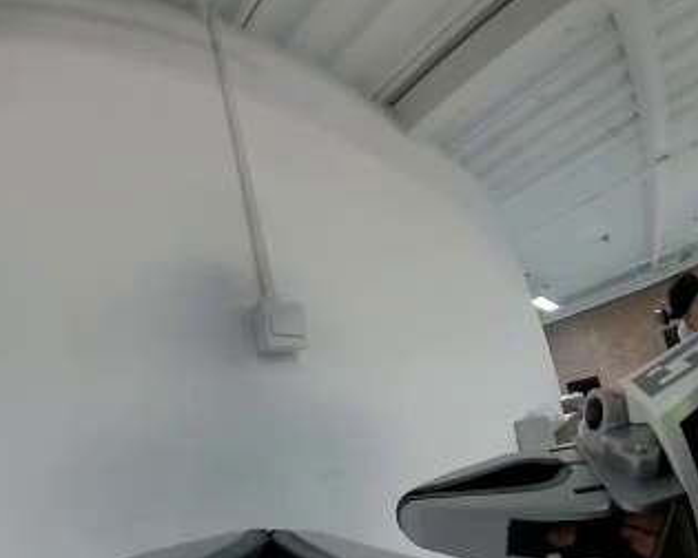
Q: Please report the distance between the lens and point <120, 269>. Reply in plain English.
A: As far as I can tell, point <120, 269> is 42 cm from the camera.
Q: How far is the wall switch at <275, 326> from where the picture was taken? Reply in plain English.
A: The wall switch at <275, 326> appears at a camera distance of 52 cm.
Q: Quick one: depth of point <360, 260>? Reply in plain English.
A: In camera coordinates, point <360, 260> has a depth of 85 cm.
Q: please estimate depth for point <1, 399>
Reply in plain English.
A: The picture puts point <1, 399> at a depth of 24 cm.
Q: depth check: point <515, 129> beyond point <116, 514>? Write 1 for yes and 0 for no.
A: 1
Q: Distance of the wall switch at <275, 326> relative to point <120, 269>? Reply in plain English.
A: Point <120, 269> and the wall switch at <275, 326> are 26 cm apart.
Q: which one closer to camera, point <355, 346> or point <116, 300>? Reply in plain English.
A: Measured from the camera, the closer of point <355, 346> and point <116, 300> is point <116, 300>.
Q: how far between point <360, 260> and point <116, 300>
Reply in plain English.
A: The 3D distance between point <360, 260> and point <116, 300> comes to 57 cm.
